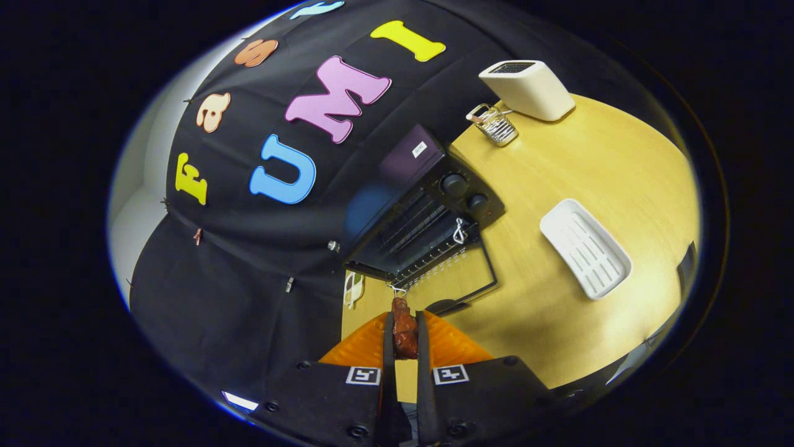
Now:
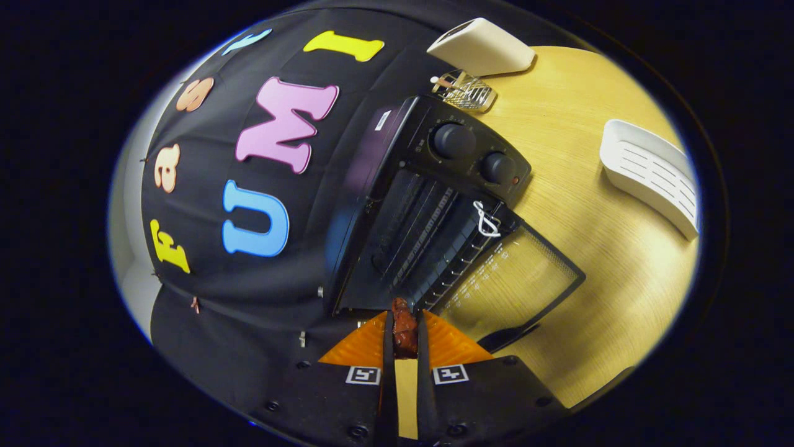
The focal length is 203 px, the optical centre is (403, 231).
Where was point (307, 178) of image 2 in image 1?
[342, 148]
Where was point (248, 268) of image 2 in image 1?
[263, 210]
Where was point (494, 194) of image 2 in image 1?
[472, 217]
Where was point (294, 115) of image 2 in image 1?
[347, 94]
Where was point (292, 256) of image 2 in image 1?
[308, 207]
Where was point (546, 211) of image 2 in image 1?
[501, 236]
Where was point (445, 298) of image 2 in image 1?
[421, 271]
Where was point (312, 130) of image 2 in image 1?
[358, 111]
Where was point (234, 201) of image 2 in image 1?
[272, 152]
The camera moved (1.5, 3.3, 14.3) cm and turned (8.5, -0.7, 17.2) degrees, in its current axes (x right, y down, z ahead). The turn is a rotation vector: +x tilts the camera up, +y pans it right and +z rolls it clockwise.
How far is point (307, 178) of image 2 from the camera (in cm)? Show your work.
Match in image 1: (342, 148)
Lens distortion: too large to triangulate
Depth by eye ≈ 63.3 cm
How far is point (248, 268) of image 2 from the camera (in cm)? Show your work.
Match in image 1: (263, 210)
Lens distortion: too large to triangulate
Depth by eye ≈ 70.4 cm
